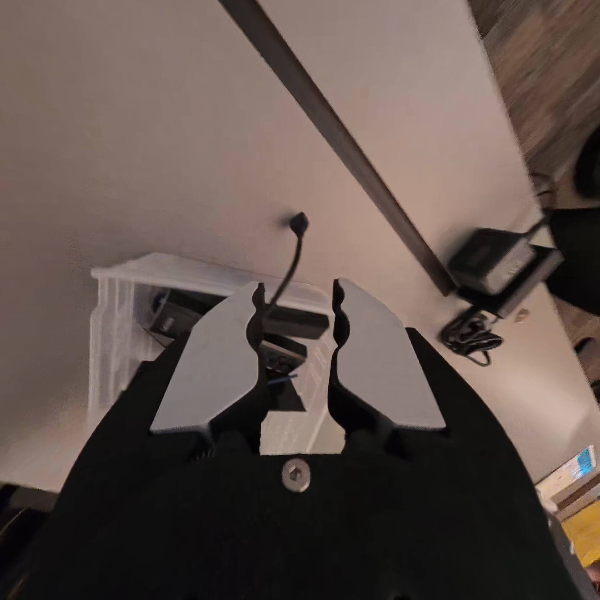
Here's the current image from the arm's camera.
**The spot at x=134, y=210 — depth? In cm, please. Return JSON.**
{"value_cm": 24.1}

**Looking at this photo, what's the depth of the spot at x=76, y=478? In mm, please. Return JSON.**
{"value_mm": 53}

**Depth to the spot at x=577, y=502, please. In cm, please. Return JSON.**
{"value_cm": 104.5}

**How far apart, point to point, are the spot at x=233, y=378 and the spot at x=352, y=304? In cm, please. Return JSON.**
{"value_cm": 5.7}

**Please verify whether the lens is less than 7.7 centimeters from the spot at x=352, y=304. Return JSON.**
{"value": false}

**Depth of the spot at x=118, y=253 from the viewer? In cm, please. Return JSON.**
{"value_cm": 25.2}

